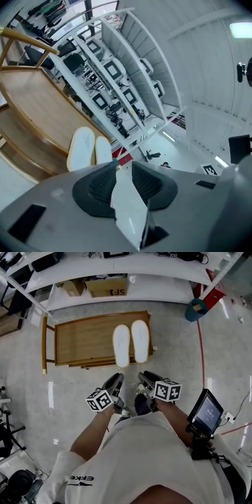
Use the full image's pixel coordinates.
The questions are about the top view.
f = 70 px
> Tell me how far into the scene the point at column 88, row 159 sits, measured from the camera.
around 0.229 m
> What's the straight distance from the point at column 177, row 81 over to the point at column 169, row 144?
around 4.274 m
> From this vantage point, how far off is the point at column 177, row 81?
around 1.546 m
> Estimate the distance from the camera to the point at column 169, row 144.
around 4.667 m
